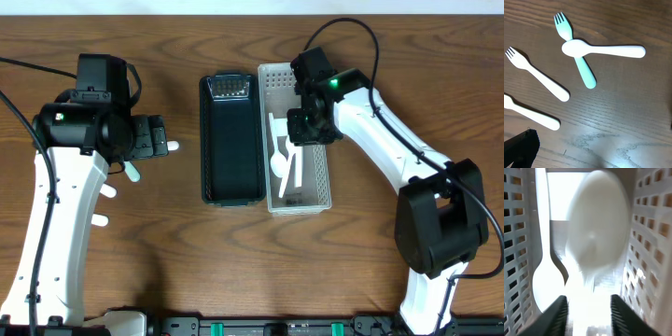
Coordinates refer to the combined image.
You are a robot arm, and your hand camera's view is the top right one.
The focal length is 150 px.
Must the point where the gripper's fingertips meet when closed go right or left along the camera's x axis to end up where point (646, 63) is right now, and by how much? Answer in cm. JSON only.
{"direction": "right", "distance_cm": 10.1}

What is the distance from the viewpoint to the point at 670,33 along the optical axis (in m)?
0.267

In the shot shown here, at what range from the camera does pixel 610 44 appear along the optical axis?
11.40 inches

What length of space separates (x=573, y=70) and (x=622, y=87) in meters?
0.103

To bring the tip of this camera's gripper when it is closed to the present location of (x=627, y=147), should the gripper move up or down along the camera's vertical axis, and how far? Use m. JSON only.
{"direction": "down", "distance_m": 0.096}

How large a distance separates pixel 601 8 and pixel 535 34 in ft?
0.459

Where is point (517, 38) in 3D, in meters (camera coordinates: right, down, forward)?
(-0.139, -0.091, 0.323)

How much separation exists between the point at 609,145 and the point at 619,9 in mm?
270

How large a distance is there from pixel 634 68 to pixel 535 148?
0.232 m

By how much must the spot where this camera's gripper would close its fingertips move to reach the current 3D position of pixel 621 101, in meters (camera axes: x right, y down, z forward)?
(0.056, 0.001, 0.201)

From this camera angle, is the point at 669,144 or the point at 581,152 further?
the point at 581,152

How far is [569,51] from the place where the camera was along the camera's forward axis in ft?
0.983

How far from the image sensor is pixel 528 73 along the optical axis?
1.068 feet

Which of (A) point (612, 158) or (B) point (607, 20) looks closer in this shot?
(B) point (607, 20)

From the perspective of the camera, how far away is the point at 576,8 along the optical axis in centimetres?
29.6

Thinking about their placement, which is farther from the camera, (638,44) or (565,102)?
(565,102)

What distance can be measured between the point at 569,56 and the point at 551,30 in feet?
0.204

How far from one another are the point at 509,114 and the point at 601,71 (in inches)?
8.50

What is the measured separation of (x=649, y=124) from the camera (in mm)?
289

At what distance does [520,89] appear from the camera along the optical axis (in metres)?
0.332

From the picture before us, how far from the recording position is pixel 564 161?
330 millimetres

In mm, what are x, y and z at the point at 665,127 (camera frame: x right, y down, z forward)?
(154, 86, 284)

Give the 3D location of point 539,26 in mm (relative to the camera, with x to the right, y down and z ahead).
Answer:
(-94, -113, 312)

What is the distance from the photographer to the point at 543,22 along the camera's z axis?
310 millimetres

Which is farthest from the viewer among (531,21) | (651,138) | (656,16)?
(531,21)

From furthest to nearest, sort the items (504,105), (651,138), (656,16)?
(504,105), (651,138), (656,16)

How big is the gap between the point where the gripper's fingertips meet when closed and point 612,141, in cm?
23.1
